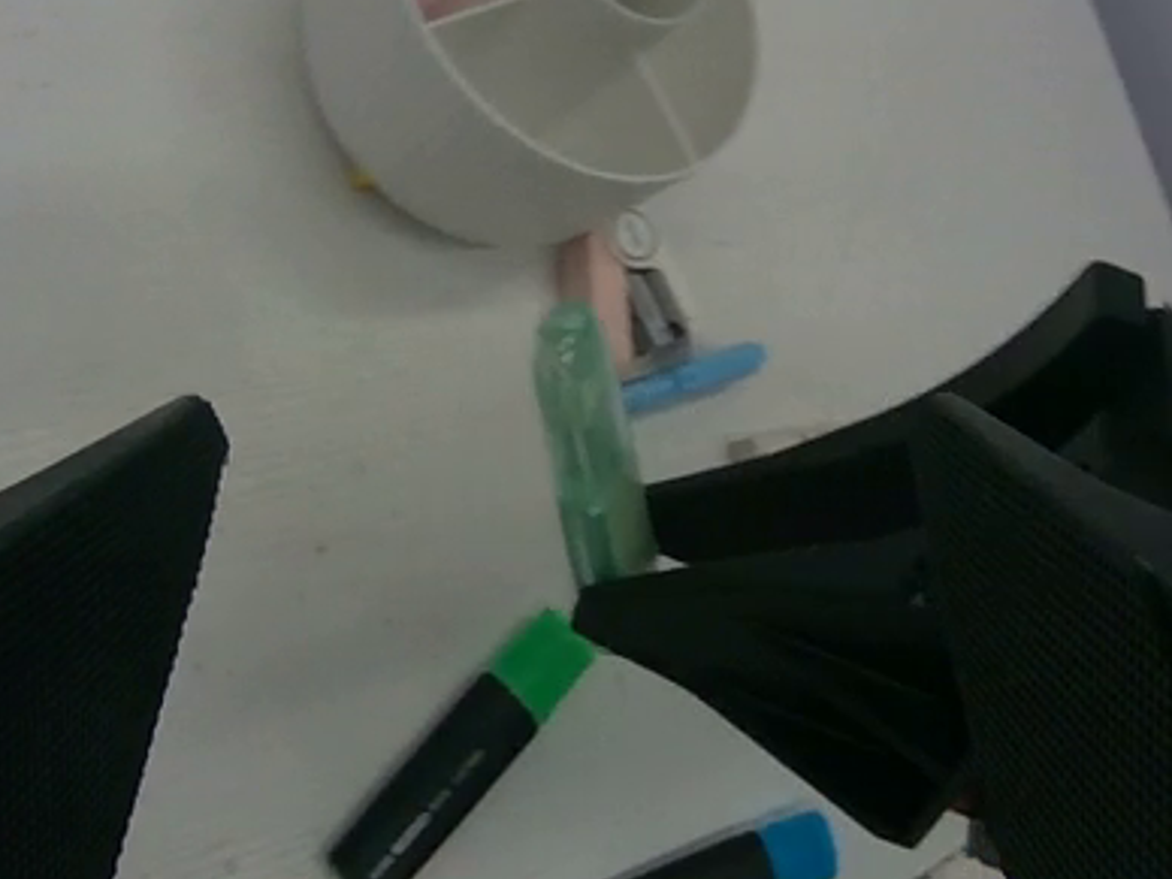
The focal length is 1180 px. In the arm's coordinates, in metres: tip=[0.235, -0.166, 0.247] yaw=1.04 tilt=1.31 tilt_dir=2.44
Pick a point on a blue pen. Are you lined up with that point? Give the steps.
Blue pen: pixel (696, 373)
Spot straight below the gripper: (104, 656)
Error right in the picture ≈ 0.198 m
Error up in the picture ≈ 0.119 m
Picture right, in the arm's axes = (cos(yaw), sin(yaw)) = (cos(1.04), sin(1.04)) = (0.506, 0.862)
Picture up, in the arm's axes = (-sin(yaw), cos(yaw)) = (-0.862, 0.506)
Move = error right × picture right + error up × picture up = 0.198 × (0.506, 0.862) + 0.119 × (-0.862, 0.506) = (-0.002, 0.231) m
Target = tip + move = (0.235, -0.166) + (-0.002, 0.231) = (0.233, 0.065) m
Length of the move = √((-0.002)² + 0.231²) = 0.231 m
Lined up (within 0.02 m)? 0.231 ≥ 0.02, so no
